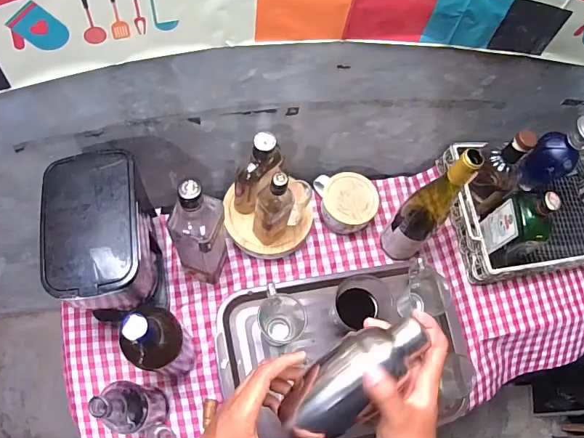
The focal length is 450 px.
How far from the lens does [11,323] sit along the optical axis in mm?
1343

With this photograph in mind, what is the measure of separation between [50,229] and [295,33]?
1.293 ft

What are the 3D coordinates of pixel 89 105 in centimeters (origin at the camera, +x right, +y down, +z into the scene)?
(-27.2, -16.1, 55.2)

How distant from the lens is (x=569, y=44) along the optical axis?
55.2 centimetres

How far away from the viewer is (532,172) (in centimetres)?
74.9

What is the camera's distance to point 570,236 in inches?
32.80

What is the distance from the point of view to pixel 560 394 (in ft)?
3.732

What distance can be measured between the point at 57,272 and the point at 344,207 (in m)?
0.484

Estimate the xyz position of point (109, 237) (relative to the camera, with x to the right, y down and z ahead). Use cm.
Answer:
(-22.9, 1.8, 53.0)

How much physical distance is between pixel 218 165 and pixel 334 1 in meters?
0.380

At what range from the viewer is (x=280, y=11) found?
0.477 metres

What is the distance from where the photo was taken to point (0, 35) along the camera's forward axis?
1.294ft

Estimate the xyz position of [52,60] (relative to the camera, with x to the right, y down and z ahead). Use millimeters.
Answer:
(-282, -197, 456)

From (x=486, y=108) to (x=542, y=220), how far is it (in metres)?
0.230

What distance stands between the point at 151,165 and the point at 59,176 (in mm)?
177

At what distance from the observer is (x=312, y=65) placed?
57.9cm

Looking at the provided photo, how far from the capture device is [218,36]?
1.646 ft
